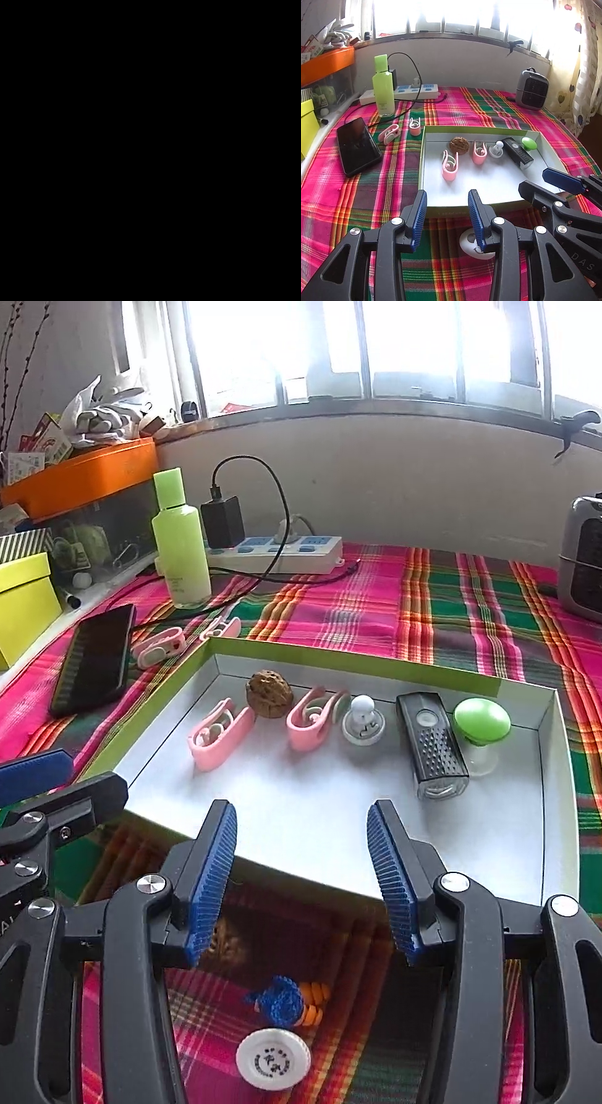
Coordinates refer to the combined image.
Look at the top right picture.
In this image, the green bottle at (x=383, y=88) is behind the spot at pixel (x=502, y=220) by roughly 7.8 inches.
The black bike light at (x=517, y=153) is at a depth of 8.8 inches.
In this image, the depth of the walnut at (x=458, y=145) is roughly 8.8 inches.
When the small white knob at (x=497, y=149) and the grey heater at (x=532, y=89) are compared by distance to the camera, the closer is the small white knob.
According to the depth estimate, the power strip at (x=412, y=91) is 15.2 inches from the camera.
